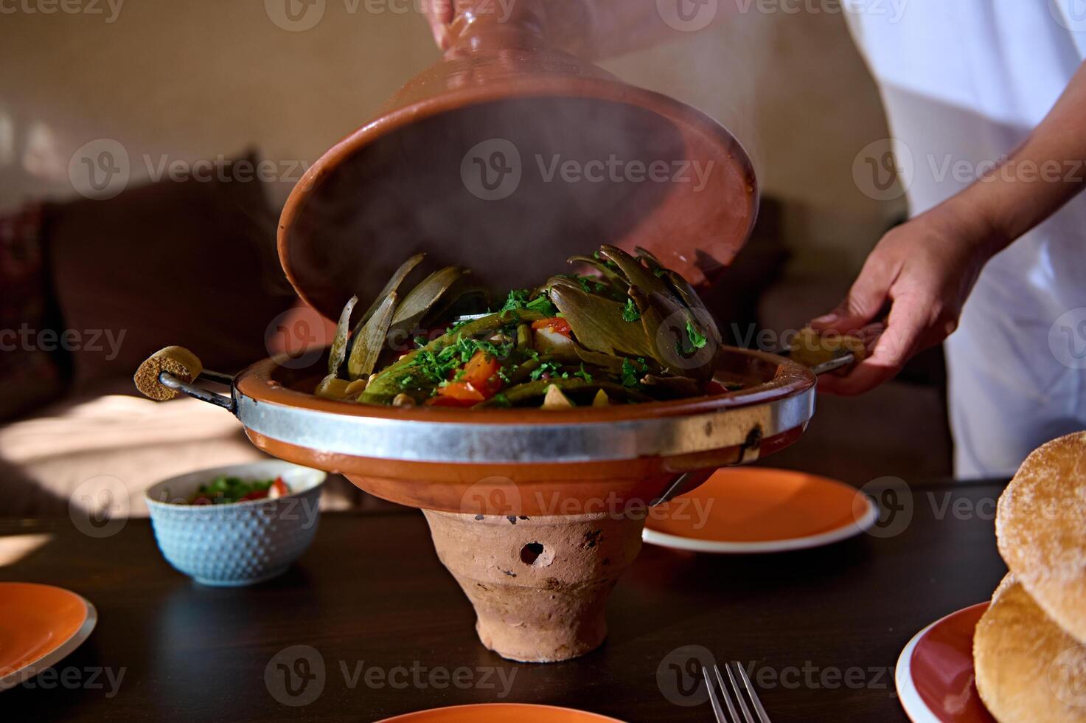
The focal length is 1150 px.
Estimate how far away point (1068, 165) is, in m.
0.82
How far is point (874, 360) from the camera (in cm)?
75.0
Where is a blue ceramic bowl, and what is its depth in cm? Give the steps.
Pixel: (236, 525)
Edges: (155, 536), (318, 512)
Size in pixels = √((318 - 155)² + (536 - 512)²) = 165 px
Real size ≈ 10.1 cm
Depth = focal length · real size / size in pixels = 1150 · 10.1 / 165 = 70.4 cm
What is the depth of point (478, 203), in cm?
73.3
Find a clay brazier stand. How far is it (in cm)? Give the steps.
Pixel: (537, 578)
Edges: (441, 560), (613, 586)
Size in pixels = √((613 - 441)² + (586 - 560)²) = 174 px
Real size ≈ 9.2 cm
Depth = focal length · real size / size in pixels = 1150 · 9.2 / 174 = 60.8 cm
